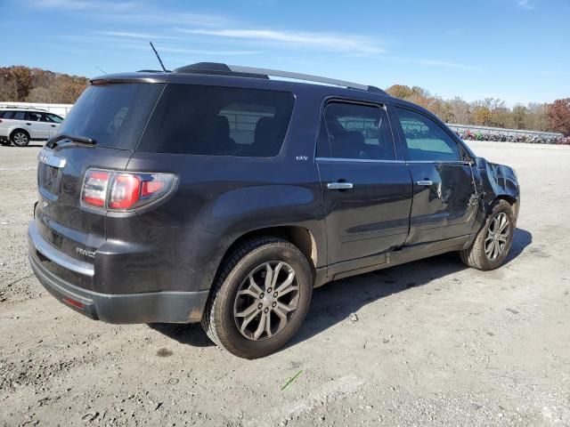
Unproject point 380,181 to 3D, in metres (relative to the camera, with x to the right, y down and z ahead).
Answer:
(0.78, -0.26, 3.66)

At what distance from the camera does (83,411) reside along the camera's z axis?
248 centimetres

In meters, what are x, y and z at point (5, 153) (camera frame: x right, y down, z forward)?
(-9.78, -2.11, 15.77)

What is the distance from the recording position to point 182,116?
2727mm

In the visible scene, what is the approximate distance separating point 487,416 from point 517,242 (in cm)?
467

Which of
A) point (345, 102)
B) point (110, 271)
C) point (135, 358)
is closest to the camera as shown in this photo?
point (110, 271)

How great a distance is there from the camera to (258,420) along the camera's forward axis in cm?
249

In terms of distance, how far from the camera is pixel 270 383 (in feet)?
9.32

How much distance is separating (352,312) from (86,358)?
2.14 m

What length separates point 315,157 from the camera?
3.26 metres

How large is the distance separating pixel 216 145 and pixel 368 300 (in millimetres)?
2254

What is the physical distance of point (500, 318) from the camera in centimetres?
396

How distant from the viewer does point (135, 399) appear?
261 centimetres

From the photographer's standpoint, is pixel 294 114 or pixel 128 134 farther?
pixel 294 114

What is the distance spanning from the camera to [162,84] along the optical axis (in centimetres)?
272

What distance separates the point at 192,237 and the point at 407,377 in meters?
1.68

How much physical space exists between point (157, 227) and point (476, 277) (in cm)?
383

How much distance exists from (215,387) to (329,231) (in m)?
1.33

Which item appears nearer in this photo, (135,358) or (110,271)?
(110,271)

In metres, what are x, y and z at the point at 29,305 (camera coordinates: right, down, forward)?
(-2.09, 0.75, 3.69)

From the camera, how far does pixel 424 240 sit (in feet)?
14.0

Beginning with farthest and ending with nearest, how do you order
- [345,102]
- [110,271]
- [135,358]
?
[345,102] > [135,358] > [110,271]
